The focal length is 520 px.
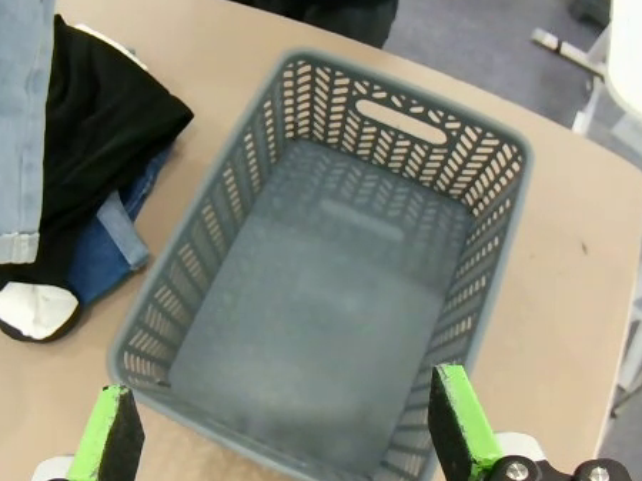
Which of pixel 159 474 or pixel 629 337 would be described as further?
pixel 629 337

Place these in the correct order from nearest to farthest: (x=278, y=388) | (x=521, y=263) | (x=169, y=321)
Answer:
(x=169, y=321)
(x=278, y=388)
(x=521, y=263)

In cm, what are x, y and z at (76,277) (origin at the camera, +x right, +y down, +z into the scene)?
(-21.8, 3.2, 42.6)

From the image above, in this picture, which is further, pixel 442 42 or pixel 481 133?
pixel 442 42

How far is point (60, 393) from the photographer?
0.413 metres

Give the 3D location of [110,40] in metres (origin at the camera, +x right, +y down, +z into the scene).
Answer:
(-0.252, -0.244, 0.559)

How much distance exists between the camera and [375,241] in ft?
1.584

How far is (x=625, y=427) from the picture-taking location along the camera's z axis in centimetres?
129.9

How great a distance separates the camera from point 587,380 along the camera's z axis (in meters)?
0.449

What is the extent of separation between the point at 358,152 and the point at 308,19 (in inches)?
14.86

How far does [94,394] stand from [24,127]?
0.268 m

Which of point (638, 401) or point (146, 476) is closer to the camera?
point (146, 476)

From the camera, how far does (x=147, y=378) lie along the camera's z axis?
1.202 feet

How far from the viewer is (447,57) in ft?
5.708

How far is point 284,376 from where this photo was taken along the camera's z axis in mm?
432

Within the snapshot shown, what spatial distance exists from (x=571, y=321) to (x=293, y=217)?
0.966ft

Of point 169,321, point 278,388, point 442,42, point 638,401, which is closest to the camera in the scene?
point 169,321

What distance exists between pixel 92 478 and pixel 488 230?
37.9 centimetres

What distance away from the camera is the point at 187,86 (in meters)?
0.541

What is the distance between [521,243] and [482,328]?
19.8cm

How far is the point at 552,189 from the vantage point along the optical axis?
1.719 feet

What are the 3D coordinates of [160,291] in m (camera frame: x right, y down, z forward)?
(-0.112, 0.036, 0.349)

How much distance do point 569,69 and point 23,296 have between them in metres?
1.989
